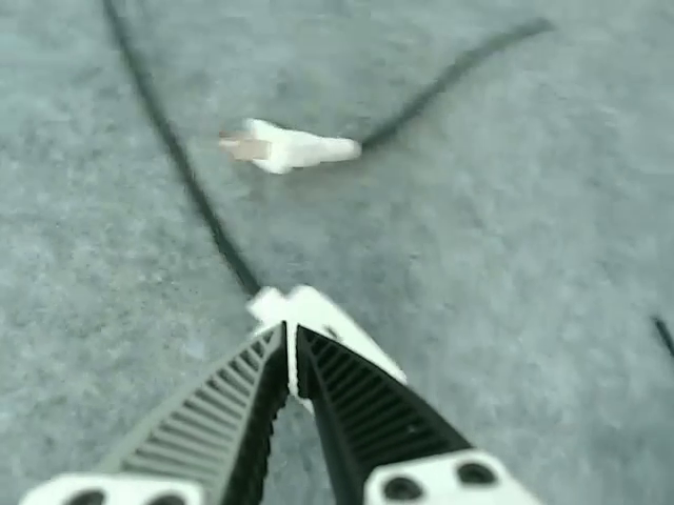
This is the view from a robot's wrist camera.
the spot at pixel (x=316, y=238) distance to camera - 18.4 centimetres
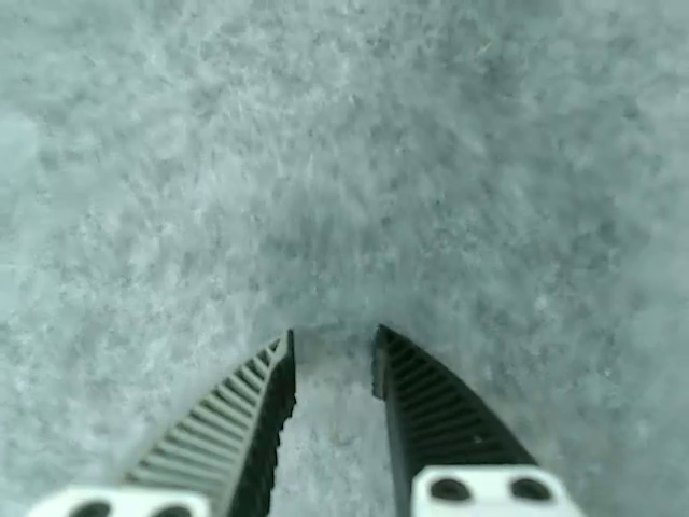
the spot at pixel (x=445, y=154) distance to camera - 12.1 centimetres
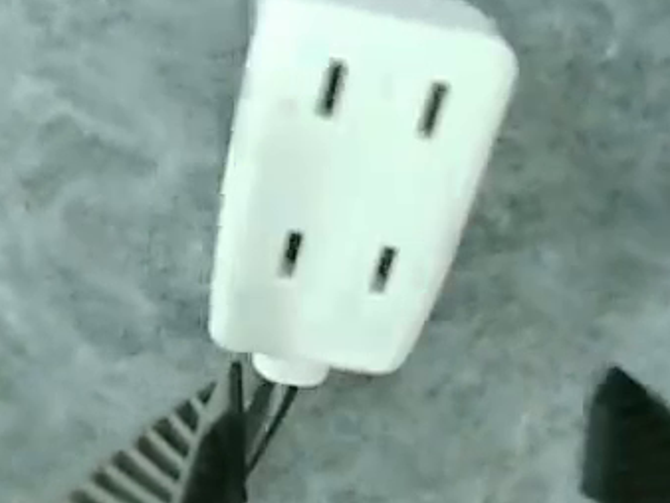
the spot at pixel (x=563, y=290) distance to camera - 13.9 centimetres
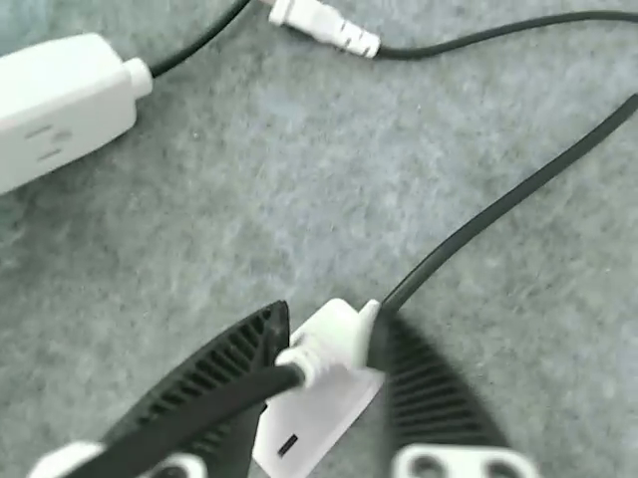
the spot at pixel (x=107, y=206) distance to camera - 14.9 centimetres
